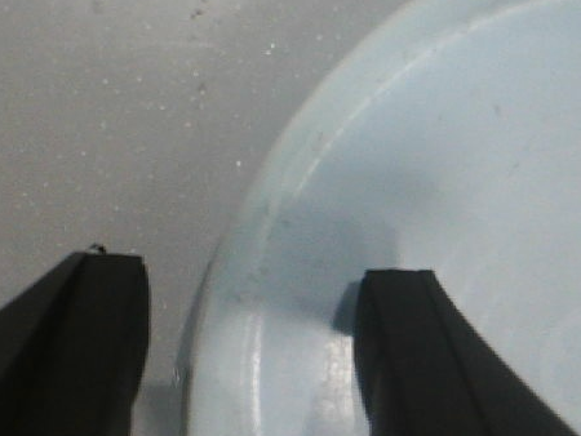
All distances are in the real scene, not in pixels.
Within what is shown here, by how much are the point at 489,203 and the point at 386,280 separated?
3.5 cm

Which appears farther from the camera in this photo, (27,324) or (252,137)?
(252,137)

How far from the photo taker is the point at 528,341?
0.14 metres

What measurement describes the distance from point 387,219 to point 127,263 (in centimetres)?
5.2

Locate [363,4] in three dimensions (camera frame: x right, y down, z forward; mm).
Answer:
(15, -43, 125)

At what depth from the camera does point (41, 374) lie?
8.5 centimetres

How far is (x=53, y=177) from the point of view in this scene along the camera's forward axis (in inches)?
4.83

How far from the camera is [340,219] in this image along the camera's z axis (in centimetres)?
12.8

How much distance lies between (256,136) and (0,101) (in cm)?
5.0

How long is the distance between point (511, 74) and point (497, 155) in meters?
0.02

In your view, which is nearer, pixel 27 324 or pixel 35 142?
pixel 27 324

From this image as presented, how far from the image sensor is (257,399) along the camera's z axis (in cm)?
13.0

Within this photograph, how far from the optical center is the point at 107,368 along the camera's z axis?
8.7 cm

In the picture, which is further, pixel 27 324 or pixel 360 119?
pixel 360 119

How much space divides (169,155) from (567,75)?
0.271ft

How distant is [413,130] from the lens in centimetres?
12.7

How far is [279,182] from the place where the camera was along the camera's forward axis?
12.6 cm

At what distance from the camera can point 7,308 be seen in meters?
0.09

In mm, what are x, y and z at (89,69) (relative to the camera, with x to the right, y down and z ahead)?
(-39, -29, 120)

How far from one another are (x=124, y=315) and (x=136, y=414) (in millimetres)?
45

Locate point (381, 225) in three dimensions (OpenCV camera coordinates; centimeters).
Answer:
(1.8, 0.1, 12.9)
